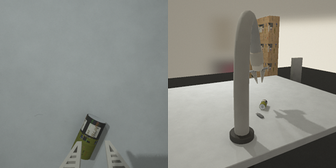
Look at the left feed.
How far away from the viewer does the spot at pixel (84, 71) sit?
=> roughly 26.1 centimeters
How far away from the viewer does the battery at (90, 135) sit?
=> roughly 23.9 centimeters
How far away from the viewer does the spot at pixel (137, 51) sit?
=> roughly 26.9 centimeters
